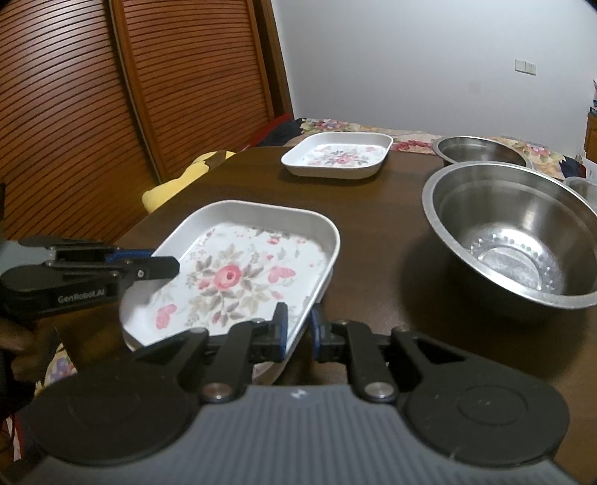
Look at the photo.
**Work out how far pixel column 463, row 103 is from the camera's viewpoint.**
153.4 centimetres.

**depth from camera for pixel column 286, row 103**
131.6 centimetres.

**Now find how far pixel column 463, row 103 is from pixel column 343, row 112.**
97.9 centimetres.

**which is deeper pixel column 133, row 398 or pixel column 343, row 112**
Pixel column 343, row 112.

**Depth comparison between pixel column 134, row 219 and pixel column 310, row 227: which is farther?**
Pixel column 134, row 219.

